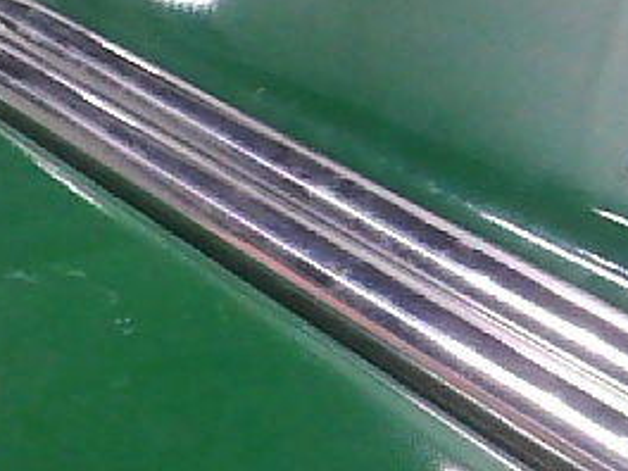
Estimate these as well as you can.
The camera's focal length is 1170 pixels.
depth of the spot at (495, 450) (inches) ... 13.0
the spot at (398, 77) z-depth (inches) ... 20.5
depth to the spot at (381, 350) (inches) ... 14.2
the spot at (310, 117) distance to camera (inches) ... 18.9
